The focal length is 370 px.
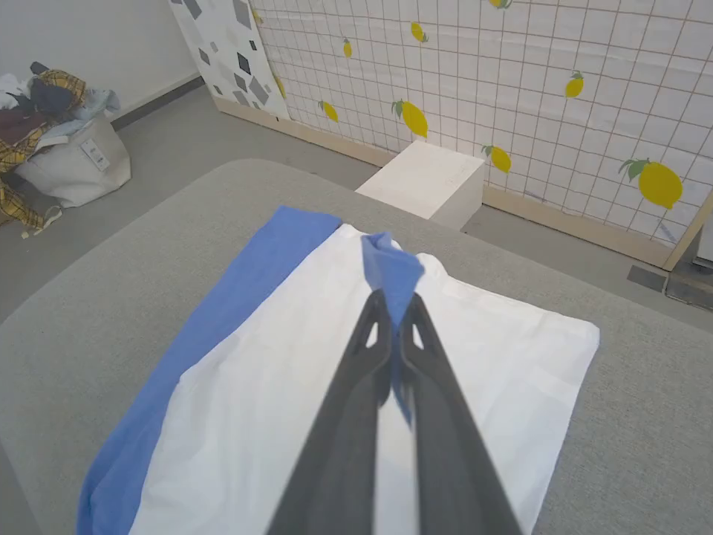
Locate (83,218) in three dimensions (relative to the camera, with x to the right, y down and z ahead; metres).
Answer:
(-1.033, -0.185, 1.429)

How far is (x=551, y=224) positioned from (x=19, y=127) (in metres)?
1.662

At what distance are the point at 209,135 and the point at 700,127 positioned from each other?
1679mm

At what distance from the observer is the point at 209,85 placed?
1659mm

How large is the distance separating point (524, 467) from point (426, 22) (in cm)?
86.8

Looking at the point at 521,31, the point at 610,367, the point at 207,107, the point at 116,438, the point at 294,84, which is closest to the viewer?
the point at 610,367

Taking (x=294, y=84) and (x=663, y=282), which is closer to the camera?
(x=663, y=282)

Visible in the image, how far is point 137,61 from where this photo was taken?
177.9 cm

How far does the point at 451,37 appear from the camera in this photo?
0.770 metres

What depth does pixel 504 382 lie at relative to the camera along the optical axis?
1.048 feet

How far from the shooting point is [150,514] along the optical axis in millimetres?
310

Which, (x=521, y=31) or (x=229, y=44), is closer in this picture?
(x=521, y=31)

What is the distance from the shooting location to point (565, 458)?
27.3 cm

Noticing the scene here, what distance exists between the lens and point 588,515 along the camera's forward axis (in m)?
0.247

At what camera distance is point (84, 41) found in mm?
1605

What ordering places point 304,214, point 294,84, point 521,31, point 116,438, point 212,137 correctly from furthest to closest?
point 212,137, point 294,84, point 521,31, point 304,214, point 116,438

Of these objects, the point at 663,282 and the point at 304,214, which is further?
the point at 663,282

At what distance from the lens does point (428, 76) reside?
2.874ft

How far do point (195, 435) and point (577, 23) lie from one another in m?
0.829

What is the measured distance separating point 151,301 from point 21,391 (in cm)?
16.8

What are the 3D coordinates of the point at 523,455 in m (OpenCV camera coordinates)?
(0.132, 0.149, 0.279)

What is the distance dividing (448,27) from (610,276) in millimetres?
652

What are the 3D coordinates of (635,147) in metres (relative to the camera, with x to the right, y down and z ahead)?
(0.537, -0.231, 0.657)
